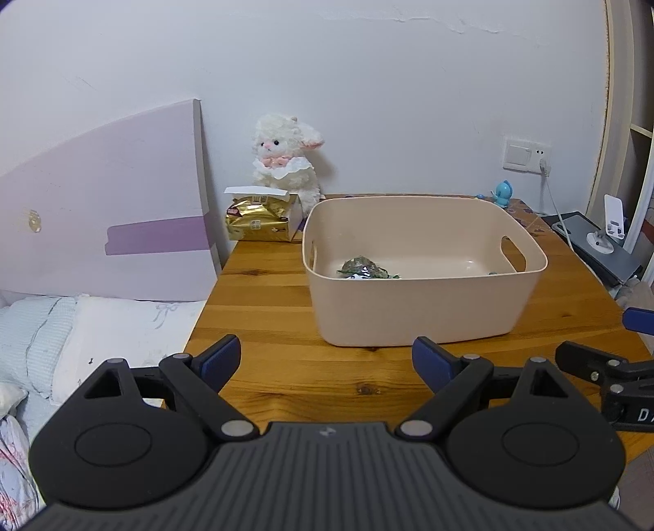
**Guess the length of the gold packet. Tell me briefly.**
close to 15.4 centimeters

**Between the lilac headboard and the white plush lamb, which is further from where the shot was taken? Answer in a sentence.**
I think the lilac headboard.

**For the beige plastic bin and the gold packet, whose distance to the camera is larger? Tell me briefly.**
The gold packet.

**What's the gold packet's width? Answer in a sentence.**
I'd estimate 10.4 centimeters.

